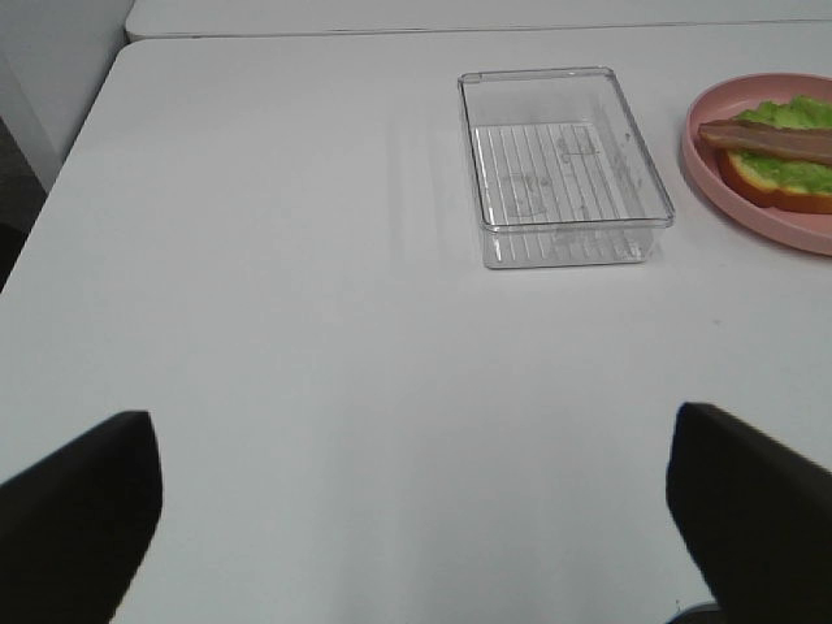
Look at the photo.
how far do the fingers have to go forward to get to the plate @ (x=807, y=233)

Still 33.6 cm.

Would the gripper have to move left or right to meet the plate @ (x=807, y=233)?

Pretty sure it's right.

